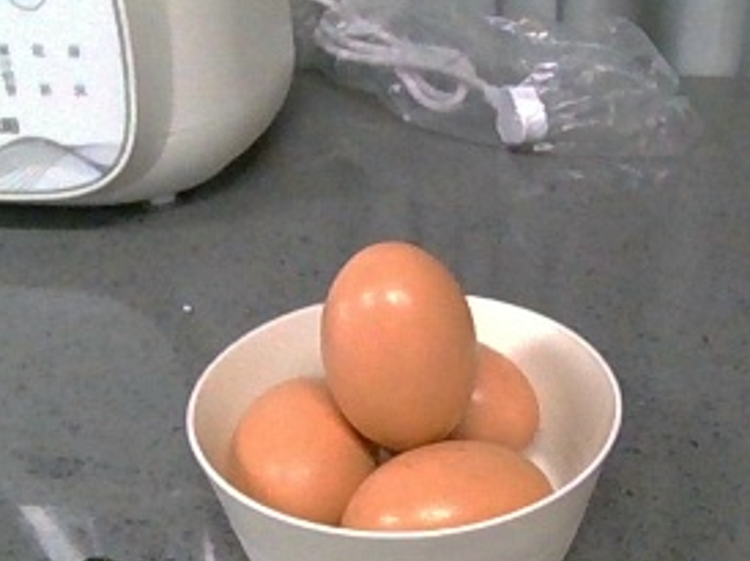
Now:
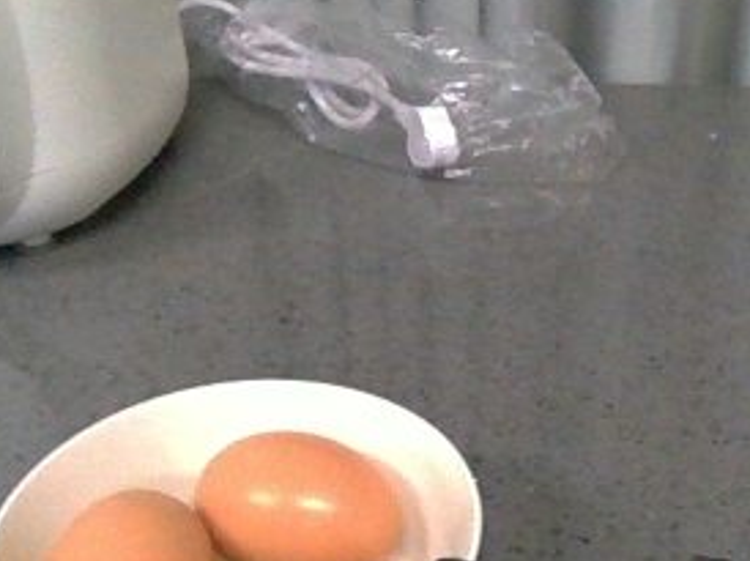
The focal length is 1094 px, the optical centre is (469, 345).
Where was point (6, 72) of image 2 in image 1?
[154, 37]
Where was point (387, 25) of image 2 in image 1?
[475, 14]
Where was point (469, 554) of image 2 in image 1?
[609, 436]
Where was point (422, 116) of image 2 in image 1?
[514, 94]
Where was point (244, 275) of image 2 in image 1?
[357, 230]
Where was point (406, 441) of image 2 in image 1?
[542, 342]
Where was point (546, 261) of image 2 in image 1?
[634, 222]
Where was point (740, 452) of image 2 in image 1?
out of view
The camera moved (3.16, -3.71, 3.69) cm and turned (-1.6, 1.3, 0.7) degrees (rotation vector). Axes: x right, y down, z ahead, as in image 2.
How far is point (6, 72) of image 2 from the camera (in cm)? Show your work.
Same point in image 1: (154, 37)
Lens distortion: small
Corrected for the turn = (154, 37) rotated by (1.6, -1.3, -0.7) degrees = (120, 6)
Parallax in x = 120 - 6 = 114 px
Pixels from centre = 120 - 469 = -349 px
Depth = (focal length * move right - pixels from centre * move ahead) / parallax = (1094 * 3.16 - (-349) * 3.69) / 114 = (3457.04 - (-1287.81)) / 114 = 4744.85 / 114 = 41.6 cm
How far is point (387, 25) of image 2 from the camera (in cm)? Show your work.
Same point in image 1: (475, 14)
Lens distortion: small
Corrected for the turn = (475, 14) rotated by (1.6, -1.3, -0.7) degrees = (446, -20)
Parallax in x = 446 - 387 = 59 px
Pixels from centre = 446 - 469 = -23 px
Depth = (focal length * move right - pixels from centre * move ahead) / parallax = (1094 * 3.16 - (-23) * 3.69) / 59 = (3457.04 - (-84.87)) / 59 = 3541.91 / 59 = 60.0 cm
